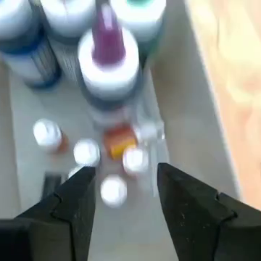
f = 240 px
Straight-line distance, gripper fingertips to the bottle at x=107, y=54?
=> 53 mm.
